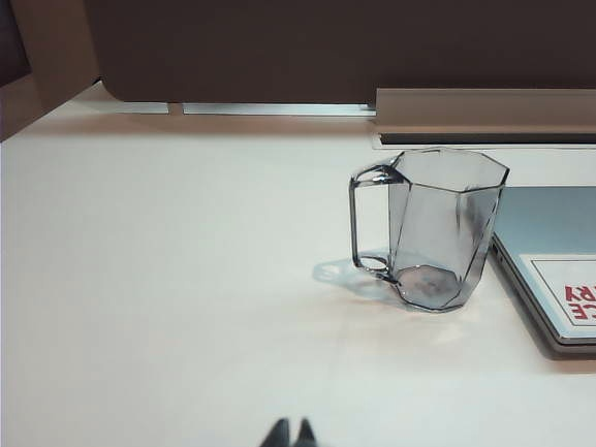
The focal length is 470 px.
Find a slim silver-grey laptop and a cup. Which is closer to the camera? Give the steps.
Slim silver-grey laptop: pixel (576, 250), depth ~ 38.7 cm
Cup: pixel (444, 190), depth ~ 29.1 cm
Comparison: 29.1 < 38.7
Answer: cup
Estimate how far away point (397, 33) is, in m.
0.688
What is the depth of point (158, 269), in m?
0.391
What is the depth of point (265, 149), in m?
0.634
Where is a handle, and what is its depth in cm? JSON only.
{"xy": [388, 176], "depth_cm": 31.5}
